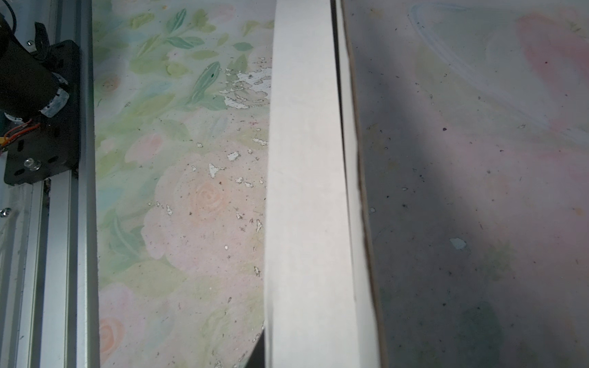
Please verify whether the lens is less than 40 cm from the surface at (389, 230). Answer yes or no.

Yes.

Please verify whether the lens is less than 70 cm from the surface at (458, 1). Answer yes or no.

Yes.

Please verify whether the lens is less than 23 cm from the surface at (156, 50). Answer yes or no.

No.

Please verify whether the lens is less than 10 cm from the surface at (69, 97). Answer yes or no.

No.

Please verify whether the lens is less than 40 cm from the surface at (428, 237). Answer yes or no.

Yes.

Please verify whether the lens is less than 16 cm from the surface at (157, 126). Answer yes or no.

No.

